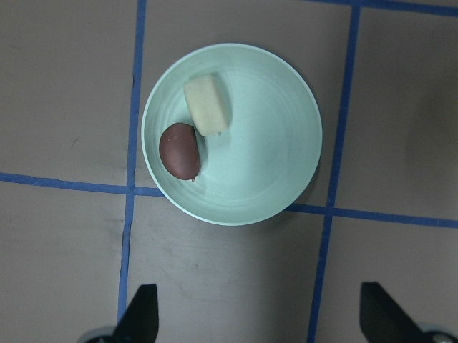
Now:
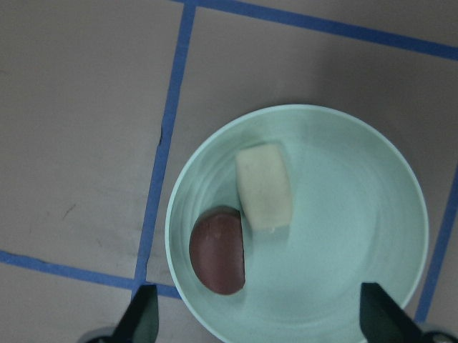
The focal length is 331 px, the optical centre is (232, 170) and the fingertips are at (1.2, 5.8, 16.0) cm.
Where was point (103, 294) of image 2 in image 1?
[106, 199]
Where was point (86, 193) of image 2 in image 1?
[85, 127]
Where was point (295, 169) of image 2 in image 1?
[230, 92]
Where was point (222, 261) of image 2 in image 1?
[181, 153]
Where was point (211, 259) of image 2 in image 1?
[173, 154]
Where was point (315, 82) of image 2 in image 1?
[234, 27]
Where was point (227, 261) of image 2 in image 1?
[185, 155]
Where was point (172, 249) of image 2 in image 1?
[148, 155]
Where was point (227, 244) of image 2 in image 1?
[184, 143]
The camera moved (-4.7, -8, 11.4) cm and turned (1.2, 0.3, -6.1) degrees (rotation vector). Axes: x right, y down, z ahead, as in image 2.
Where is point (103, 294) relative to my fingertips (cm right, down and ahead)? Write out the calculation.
In image 1: (106, 199)
Lens distortion: small
Without the rotation = (106, 199) rotated by (-1.2, -0.3, 6.1) degrees = (101, 192)
Shift in y = 192 - 294 = -102 px
Pixels from centre = 192 - 170 = 22 px
Depth = (focal length · move down - pixels from centre · move ahead) / shift = (331 · (-8) - 22 · 11.4) / (-102) = (-2648 - 250.8) / (-102) = -2898.8 / (-102) = 28.4 cm
Right of the camera = (x - centre x) · depth / focal length = (103 - 232) · 28.4 / 331 = -11.1 cm
Down from the camera = (y - centre y) · depth / focal length = (294 - 170) · 28.4 / 331 = 10.6 cm
From the fingertips = (right, down, depth) - fingertips = (-11.1, 10.6, 28.4) - (1.2, 5.8, 16.0) = (-12.3, 4.8, 12.4) cm
Is that point where the fingertips would close? no
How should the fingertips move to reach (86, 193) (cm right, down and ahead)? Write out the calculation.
In image 1: (85, 127)
Lens distortion: small
Without the rotation = (85, 127) rotated by (-1.2, -0.3, 6.1) degrees = (88, 118)
Shift in y = 118 - 193 = -75 px
Pixels from centre = 118 - 170 = -52 px
Depth = (focal length · move down - pixels from centre · move ahead) / shift = (331 · (-8) - (-52) · 11.4) / (-75) = (-2648 - (-592.8)) / (-75) = -2055.2 / (-75) = 27.4 cm
Right of the camera = (x - centre x) · depth / focal length = (86 - 232) · 27.4 / 331 = -12.1 cm
Down from the camera = (y - centre y) · depth / focal length = (193 - 170) · 27.4 / 331 = 1.9 cm
From the fingertips = (right, down, depth) - fingertips = (-12.1, 1.9, 27.4) - (1.2, 5.8, 16.0) = (-13.3, -3.9, 11.4) cm
Is that point where the fingertips would close? no
